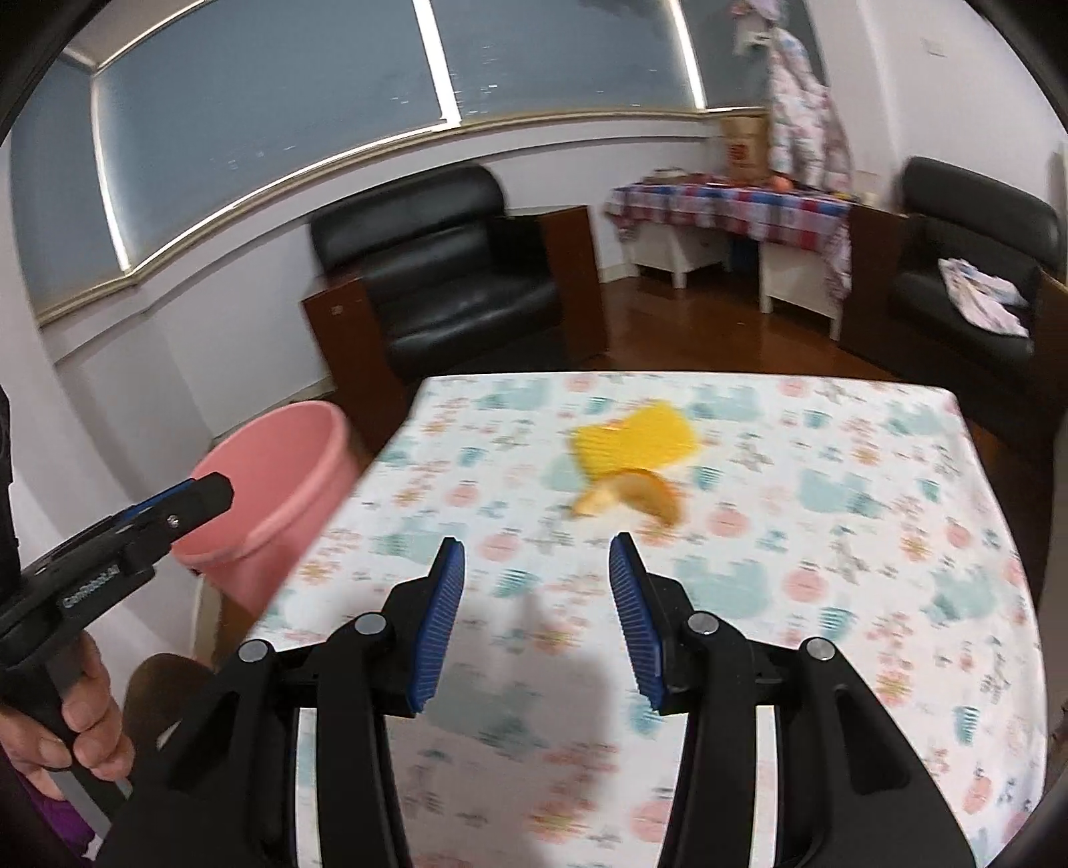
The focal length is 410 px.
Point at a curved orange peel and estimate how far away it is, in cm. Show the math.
Pixel: (640, 498)
Opposite edges: (588, 489), (682, 503)
Apparent size = √((682 - 588)² + (503 - 489)²) = 95 px
True size ≈ 5.6 cm
Depth = focal length × true size / apparent size = 410 × 5.6 / 95 = 24.2 cm
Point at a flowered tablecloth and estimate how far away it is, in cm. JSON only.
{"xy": [834, 547], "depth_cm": 18.5}
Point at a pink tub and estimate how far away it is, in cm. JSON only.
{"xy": [274, 494], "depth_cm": 42.4}
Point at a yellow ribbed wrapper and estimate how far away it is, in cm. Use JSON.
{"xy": [635, 438], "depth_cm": 28.1}
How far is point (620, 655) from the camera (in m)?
0.176
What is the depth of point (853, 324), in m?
1.081
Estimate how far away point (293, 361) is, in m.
1.618
